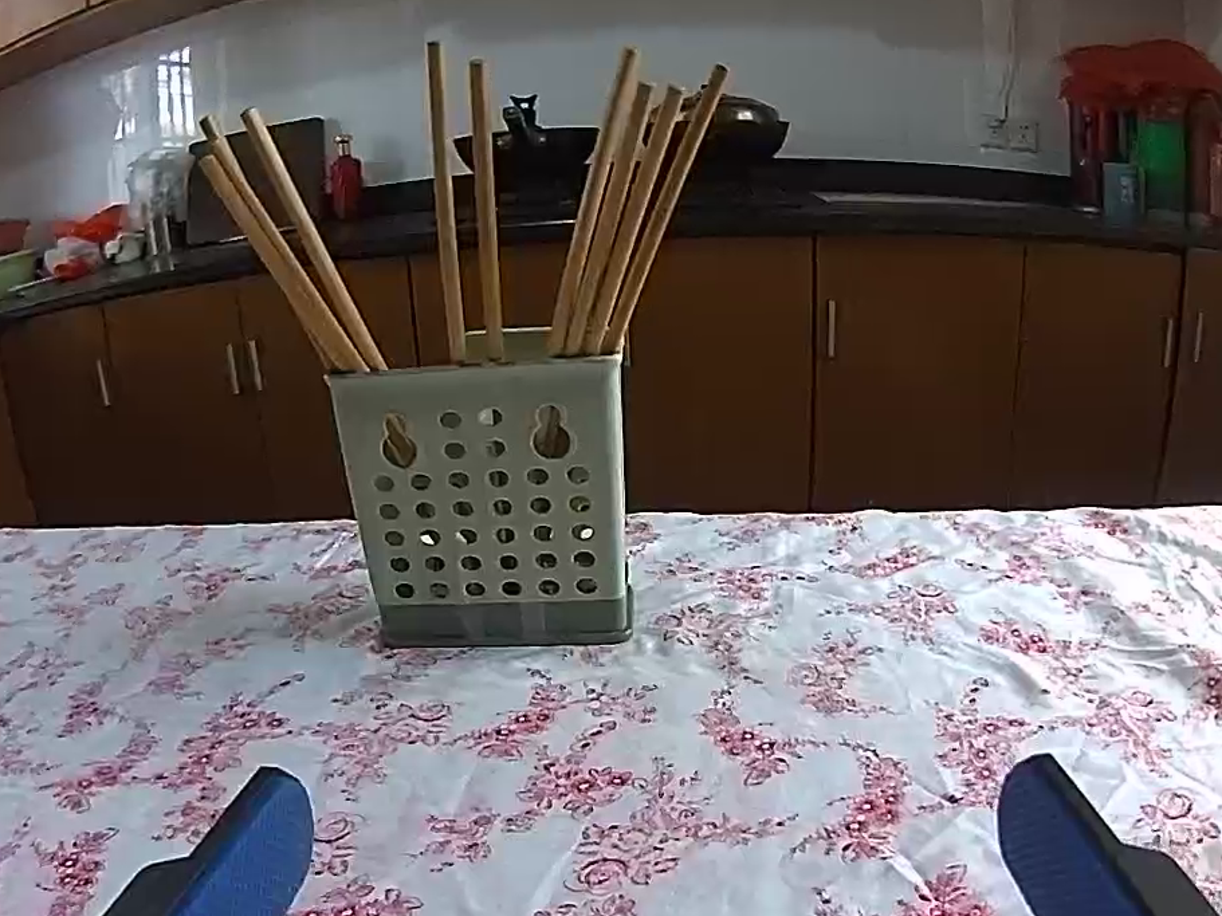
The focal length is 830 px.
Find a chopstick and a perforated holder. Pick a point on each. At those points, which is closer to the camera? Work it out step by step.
Chopstick: pixel (274, 165), depth ≈ 27.7 cm
Perforated holder: pixel (483, 475), depth ≈ 36.5 cm
Comparison: 27.7 < 36.5
Closer to the camera: chopstick
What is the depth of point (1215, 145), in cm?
138.7
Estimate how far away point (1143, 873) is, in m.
0.076
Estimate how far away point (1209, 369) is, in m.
1.469
